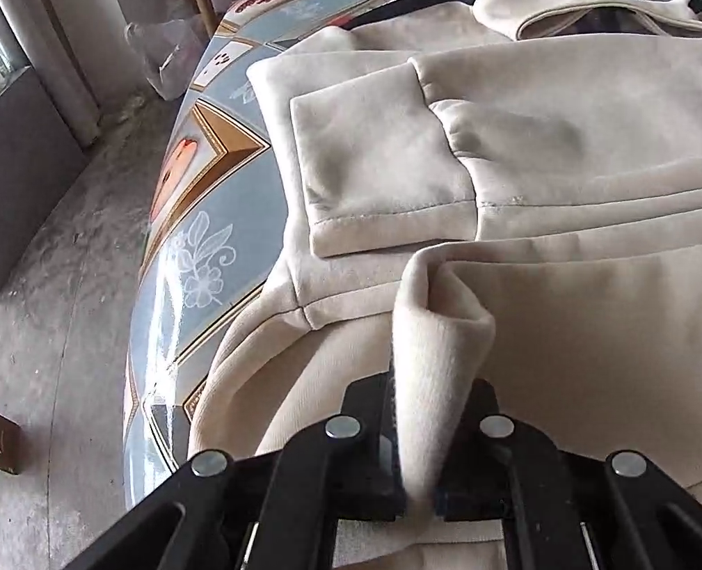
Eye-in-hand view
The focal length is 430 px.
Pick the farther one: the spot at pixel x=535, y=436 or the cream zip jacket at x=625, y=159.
The cream zip jacket at x=625, y=159 is further away.
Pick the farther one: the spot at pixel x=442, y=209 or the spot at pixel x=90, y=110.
The spot at pixel x=90, y=110 is further away.
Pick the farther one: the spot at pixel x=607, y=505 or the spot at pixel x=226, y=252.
The spot at pixel x=226, y=252 is further away.
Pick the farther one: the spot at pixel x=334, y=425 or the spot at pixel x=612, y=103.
The spot at pixel x=612, y=103 is further away.
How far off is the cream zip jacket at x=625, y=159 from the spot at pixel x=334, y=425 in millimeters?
Straight line: 175 millimetres.
